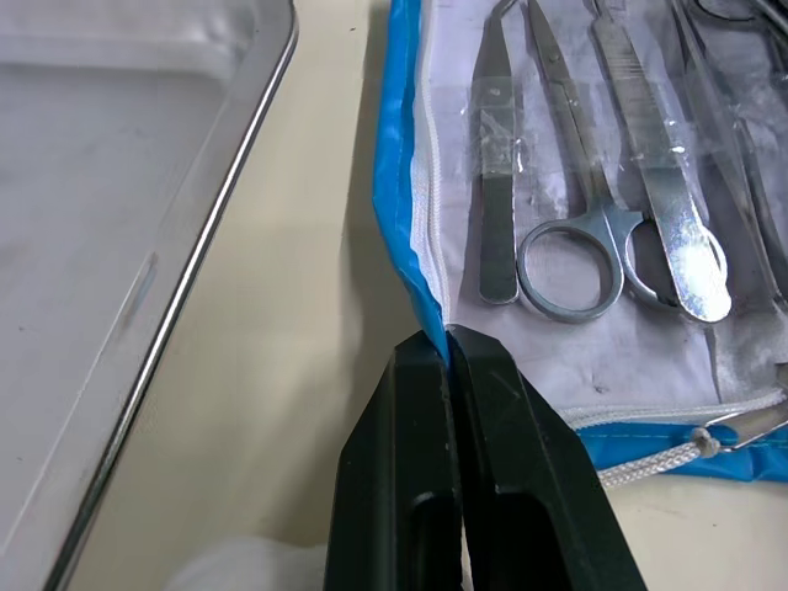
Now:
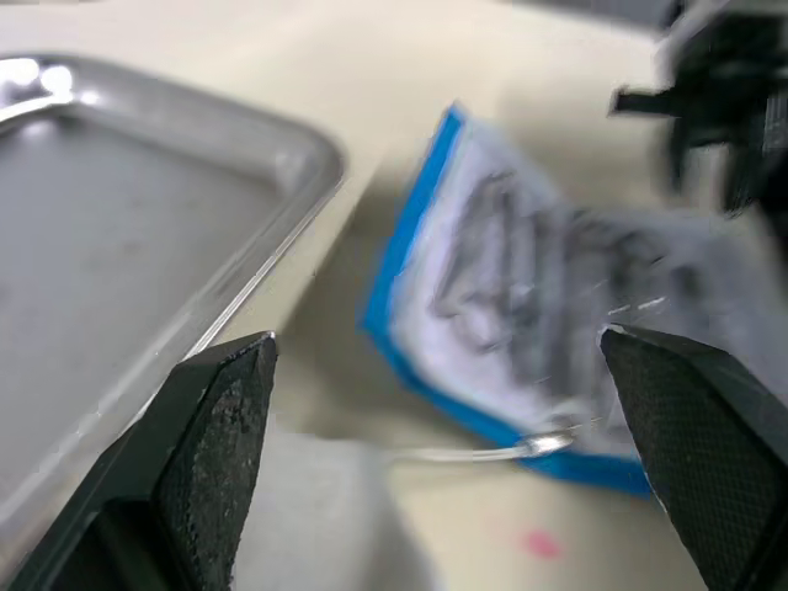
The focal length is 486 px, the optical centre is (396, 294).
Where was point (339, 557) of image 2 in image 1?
out of view
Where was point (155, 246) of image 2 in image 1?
[69, 230]
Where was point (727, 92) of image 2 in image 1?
out of view
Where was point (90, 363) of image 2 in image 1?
[15, 455]
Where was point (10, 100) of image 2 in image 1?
out of view
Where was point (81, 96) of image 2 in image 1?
out of view
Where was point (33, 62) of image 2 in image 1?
out of view
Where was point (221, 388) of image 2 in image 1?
on the gripper
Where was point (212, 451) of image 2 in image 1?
on the gripper
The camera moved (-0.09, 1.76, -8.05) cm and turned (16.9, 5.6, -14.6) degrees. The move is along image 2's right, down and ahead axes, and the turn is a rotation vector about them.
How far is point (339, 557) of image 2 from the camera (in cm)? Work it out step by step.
In image 1: out of view, so can't triangulate
Estimated depth: about 13.6 cm
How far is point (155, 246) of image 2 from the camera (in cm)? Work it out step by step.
In image 1: (69, 230)
Lens distortion: small
Corrected for the turn = (69, 230) rotated by (-16.9, -5.6, 14.6) degrees = (14, 282)
Disparity in x = 14 - 155 = -141 px
Pixels from centre = 14 - 396 = -382 px
Depth = (focal length * move right - pixels from centre * move ahead) / disparity = (486 * (-0.09) - (-382) * (-8.05)) / (-141) = (-43.74 - 3075.1) / (-141) = -3118.84 / (-141) = 22.1 cm
